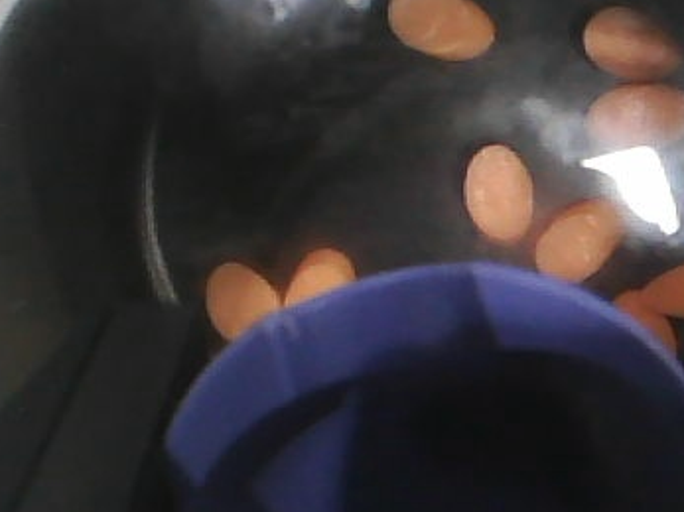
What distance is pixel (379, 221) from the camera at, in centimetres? 24.8 cm
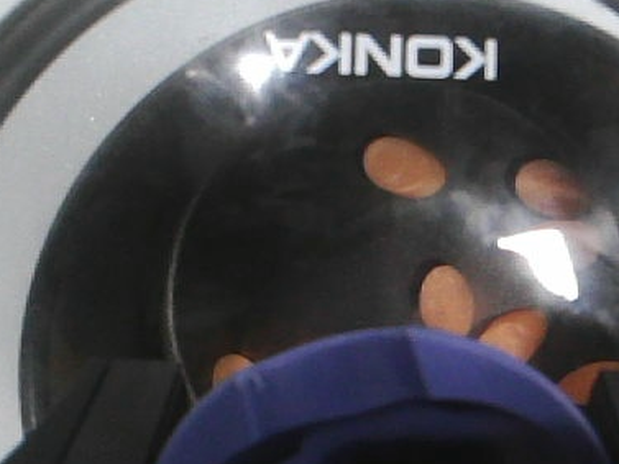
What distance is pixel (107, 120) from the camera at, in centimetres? 26.0 cm
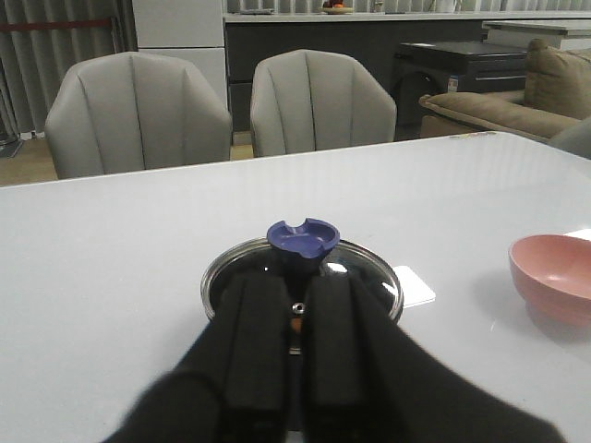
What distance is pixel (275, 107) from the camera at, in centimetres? 136.2 cm
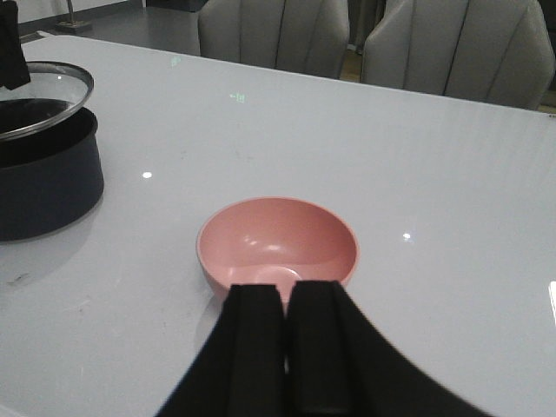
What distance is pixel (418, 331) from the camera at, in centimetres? 35.5 cm
